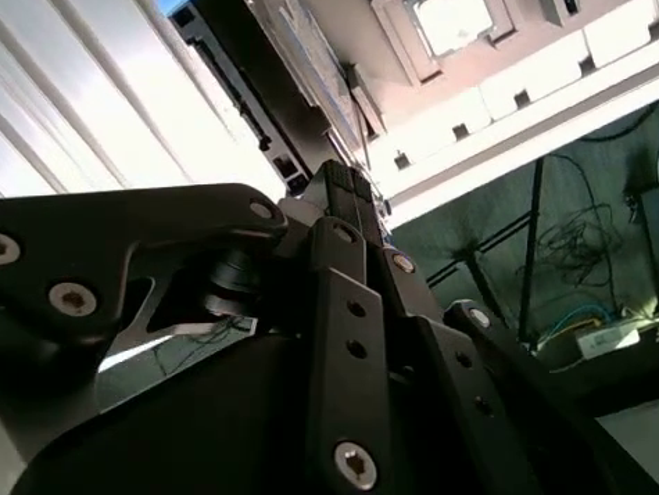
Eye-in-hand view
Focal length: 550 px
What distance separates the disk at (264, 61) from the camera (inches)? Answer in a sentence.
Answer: The distance between the lens and the disk at (264, 61) is 6.4 inches.
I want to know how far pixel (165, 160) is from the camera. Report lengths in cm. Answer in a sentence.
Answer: From where the picture was taken, pixel (165, 160) is about 34.1 centimetres away.
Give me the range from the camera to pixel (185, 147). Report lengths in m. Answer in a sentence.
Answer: Along the camera's viewing axis, pixel (185, 147) is 0.338 metres out.
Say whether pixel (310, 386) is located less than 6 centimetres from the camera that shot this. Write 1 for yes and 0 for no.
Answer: 0
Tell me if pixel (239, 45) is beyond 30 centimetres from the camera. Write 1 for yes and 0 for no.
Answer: 0
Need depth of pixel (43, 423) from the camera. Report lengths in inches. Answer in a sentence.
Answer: The z-distance from the camera to pixel (43, 423) is 2.6 inches.
